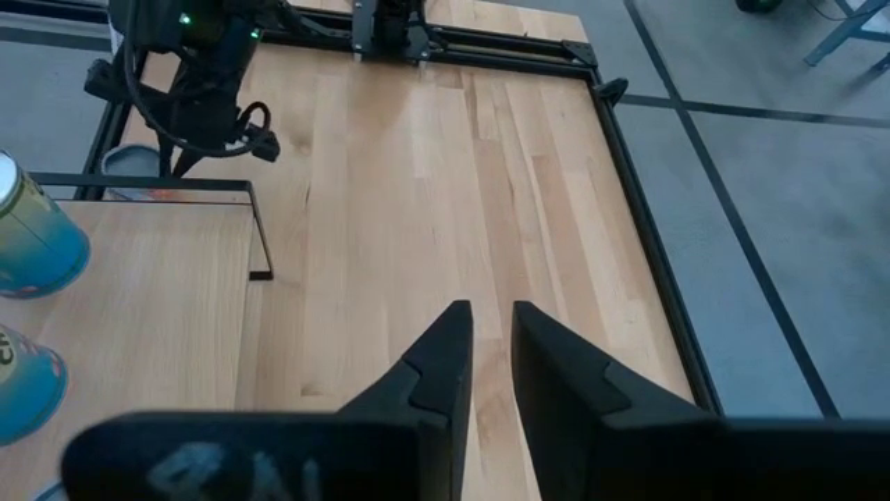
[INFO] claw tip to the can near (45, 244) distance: 34.1 cm
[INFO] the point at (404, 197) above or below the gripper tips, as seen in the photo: above
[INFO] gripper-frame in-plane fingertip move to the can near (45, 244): 28.1 cm left, then 4.8 cm down
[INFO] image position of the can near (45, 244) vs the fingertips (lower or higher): higher
